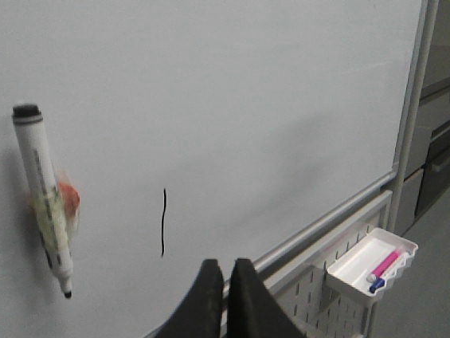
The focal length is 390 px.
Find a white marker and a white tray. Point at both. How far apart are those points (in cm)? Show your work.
White marker: pixel (28, 119), depth ~ 21.5 cm
White tray: pixel (346, 277), depth ~ 65.1 cm
Offset across the image ~ 36.4 cm
Depth offset = 65.1 - 21.5 = 43.6 cm
Straight-line distance = sqrt(offset across the image**2 + depth offset**2) = sqrt(36.4**2 + 43.6**2) = 56.8 cm
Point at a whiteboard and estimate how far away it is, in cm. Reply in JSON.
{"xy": [254, 109], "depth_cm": 38.1}
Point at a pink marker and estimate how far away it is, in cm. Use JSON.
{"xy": [394, 255], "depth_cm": 70.7}
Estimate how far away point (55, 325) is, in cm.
27.5
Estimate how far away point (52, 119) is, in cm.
23.8
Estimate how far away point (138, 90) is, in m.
0.276
